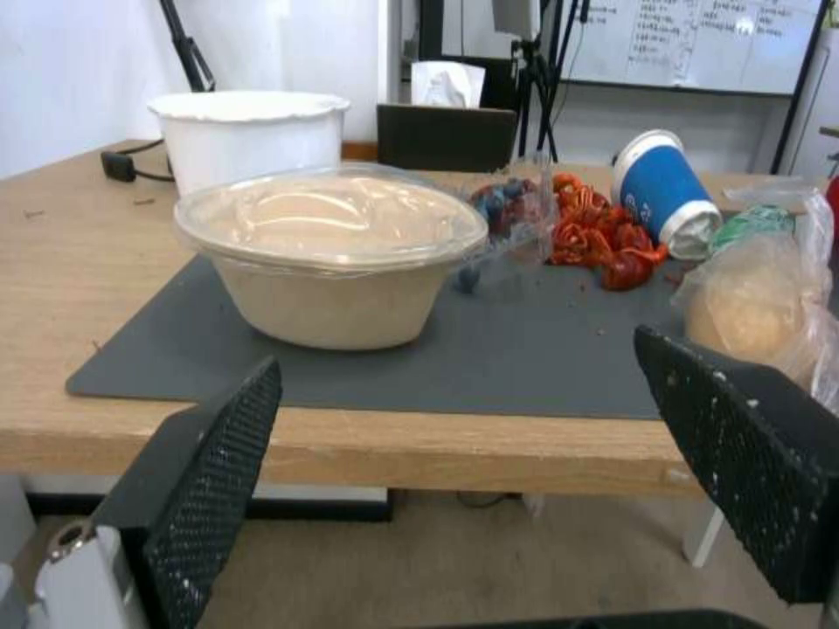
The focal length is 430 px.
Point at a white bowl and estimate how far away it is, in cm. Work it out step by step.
Pixel: (225, 136)
Opposite edges: (167, 146), (345, 111)
Size in the image = sqrt((345 - 167)**2 + (146 - 111)**2) = 181 px
Physical size ~ 19.4 cm
Distance = focal length * physical size / size in the image = 430 * 19.4 / 181 = 46.1 cm
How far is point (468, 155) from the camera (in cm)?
72.1
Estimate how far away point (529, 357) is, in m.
0.300
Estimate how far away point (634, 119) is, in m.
2.602
